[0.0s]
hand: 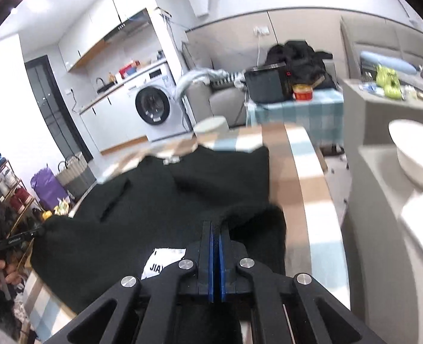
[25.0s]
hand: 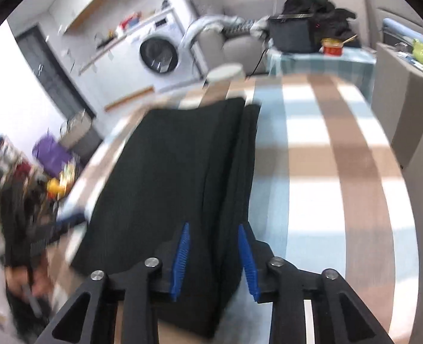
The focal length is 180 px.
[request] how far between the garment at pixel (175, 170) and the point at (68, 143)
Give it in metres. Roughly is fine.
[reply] 1.6
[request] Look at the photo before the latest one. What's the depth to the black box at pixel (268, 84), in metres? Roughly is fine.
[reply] 0.9
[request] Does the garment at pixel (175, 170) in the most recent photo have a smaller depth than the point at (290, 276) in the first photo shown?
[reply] No.
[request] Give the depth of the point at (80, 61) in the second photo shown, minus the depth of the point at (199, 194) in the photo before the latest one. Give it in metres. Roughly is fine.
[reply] 1.7
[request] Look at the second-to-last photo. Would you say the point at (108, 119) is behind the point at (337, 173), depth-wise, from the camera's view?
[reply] Yes.
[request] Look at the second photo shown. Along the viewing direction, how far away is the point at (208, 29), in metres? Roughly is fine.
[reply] 1.2
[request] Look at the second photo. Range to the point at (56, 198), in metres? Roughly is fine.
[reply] 0.7
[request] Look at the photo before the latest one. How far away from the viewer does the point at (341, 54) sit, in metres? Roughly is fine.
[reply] 1.6
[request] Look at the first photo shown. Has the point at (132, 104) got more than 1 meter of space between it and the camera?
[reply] Yes.
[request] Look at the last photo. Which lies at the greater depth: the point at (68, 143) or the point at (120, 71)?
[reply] point at (120, 71)
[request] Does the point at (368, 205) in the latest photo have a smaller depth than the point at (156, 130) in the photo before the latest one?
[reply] Yes.
